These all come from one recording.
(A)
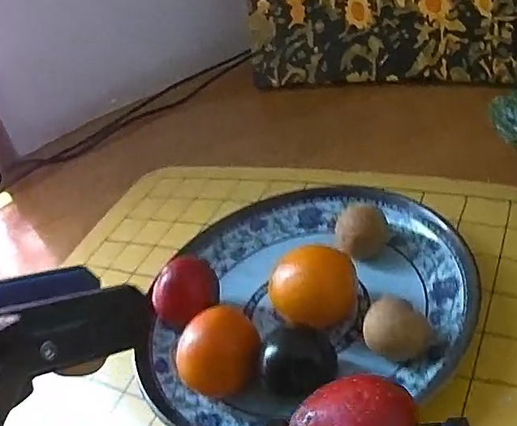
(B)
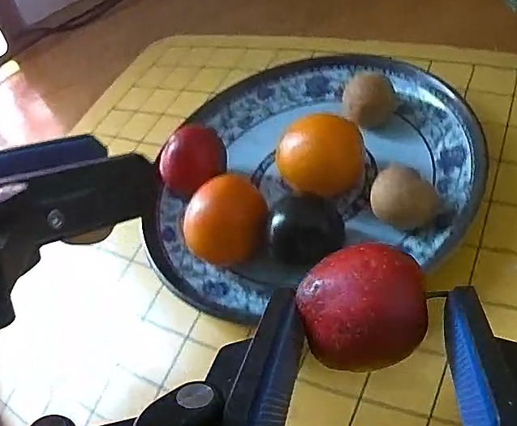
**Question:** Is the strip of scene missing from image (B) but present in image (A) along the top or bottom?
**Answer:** top

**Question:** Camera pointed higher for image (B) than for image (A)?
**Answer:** no

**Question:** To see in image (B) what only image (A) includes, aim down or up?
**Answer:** up

